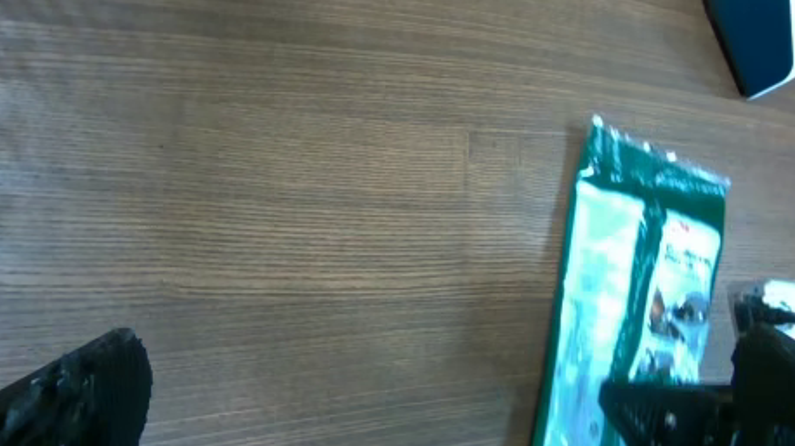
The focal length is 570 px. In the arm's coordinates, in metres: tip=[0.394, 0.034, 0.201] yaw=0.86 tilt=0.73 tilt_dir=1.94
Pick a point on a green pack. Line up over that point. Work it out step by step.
Green pack: pixel (646, 210)
Spot straight below the gripper: (276, 292)
Gap right in the image: about 0.246 m
Gap up in the image: about 0.052 m
Image right, in the arm's axes = (cos(yaw), sin(yaw)) = (cos(0.86), sin(0.86)) = (0.652, 0.758)
Image up, in the arm's axes = (-sin(yaw), cos(yaw)) = (-0.758, 0.652)
Move = gap right * image right + gap up * image up = 0.246 * (0.652, 0.758) + 0.052 * (-0.758, 0.652) = (0.121, 0.220) m
New position = tip + move = (0.394, 0.034) + (0.121, 0.220) = (0.515, 0.254) m
Length of the move = sqrt(0.121^2 + 0.220^2) = 0.251 m
Lined up already (within 0.02 m)? 0.251 >= 0.02, so no
